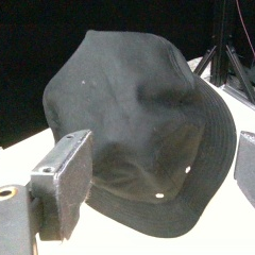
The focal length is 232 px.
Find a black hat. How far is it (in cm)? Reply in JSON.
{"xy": [139, 128], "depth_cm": 19.5}
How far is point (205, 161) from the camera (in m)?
0.289
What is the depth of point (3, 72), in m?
0.997
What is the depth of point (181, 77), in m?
0.224
